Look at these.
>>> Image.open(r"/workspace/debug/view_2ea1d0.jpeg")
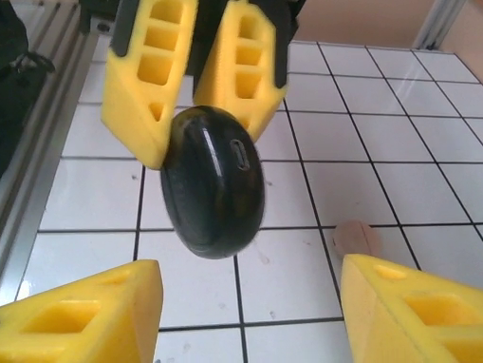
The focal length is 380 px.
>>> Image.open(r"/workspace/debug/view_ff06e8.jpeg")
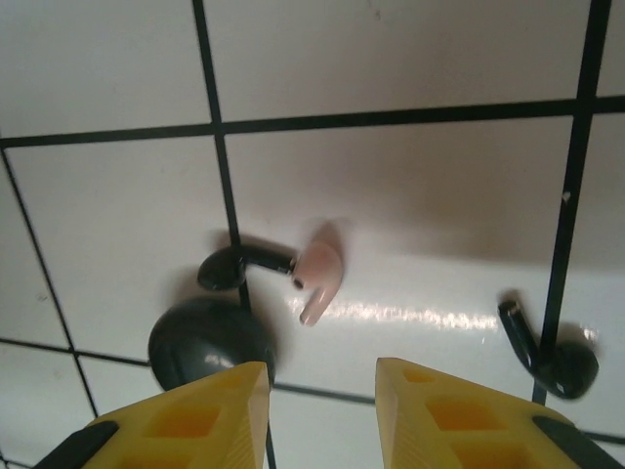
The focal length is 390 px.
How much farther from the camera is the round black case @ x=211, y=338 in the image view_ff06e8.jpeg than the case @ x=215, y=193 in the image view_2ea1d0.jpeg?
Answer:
2.8 cm
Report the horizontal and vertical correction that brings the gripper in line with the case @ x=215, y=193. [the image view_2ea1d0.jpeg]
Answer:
left: 0.9 cm; up: 1.3 cm
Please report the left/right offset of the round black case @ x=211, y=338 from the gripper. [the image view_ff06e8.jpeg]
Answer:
left: 3.7 cm
